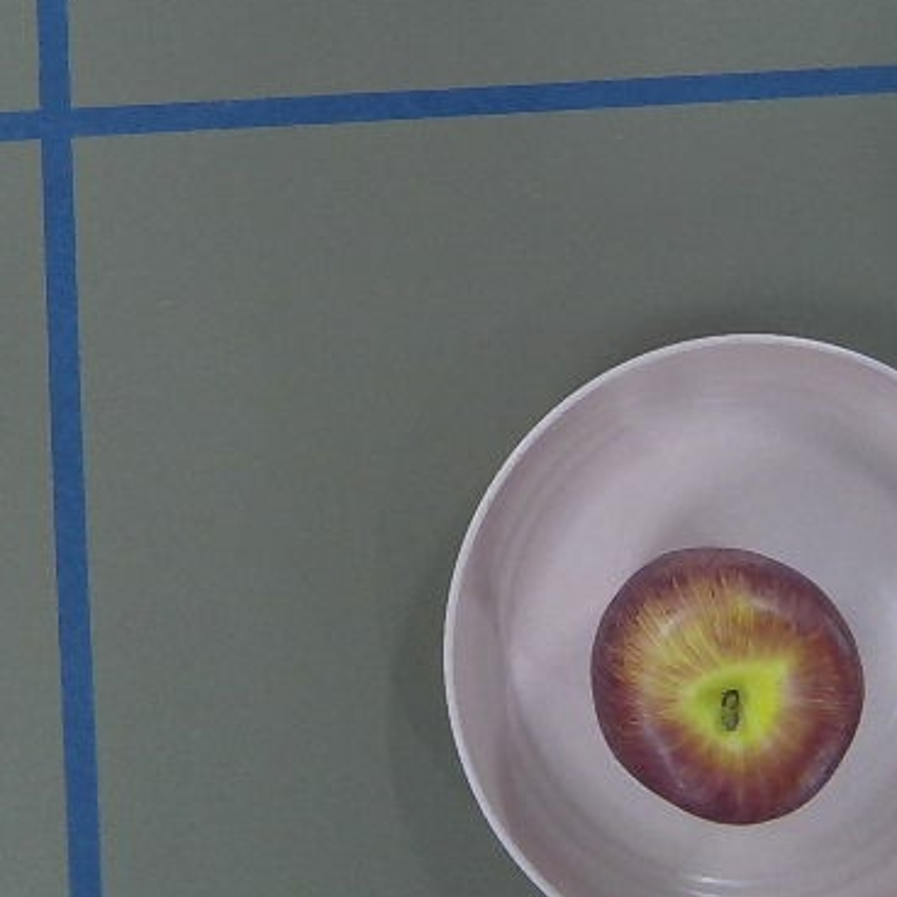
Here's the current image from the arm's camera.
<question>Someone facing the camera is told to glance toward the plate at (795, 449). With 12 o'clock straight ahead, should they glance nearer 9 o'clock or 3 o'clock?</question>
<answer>9 o'clock</answer>
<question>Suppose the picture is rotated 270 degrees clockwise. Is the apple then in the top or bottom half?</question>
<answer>top</answer>
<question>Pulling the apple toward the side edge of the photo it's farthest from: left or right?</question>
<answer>left</answer>
